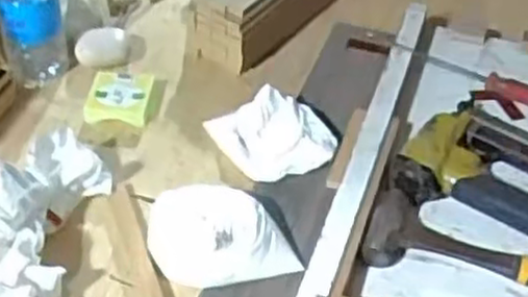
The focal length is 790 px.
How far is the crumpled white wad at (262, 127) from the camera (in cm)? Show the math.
Opposite edges: (232, 163), (315, 112)
Real size ~ 10.0 cm
Size in pixels = sqrt((315 - 232)**2 + (163 - 112)**2) = 97 px
Depth = focal length * real size / size in pixels = 790 * 10.0 / 97 = 81.4 cm
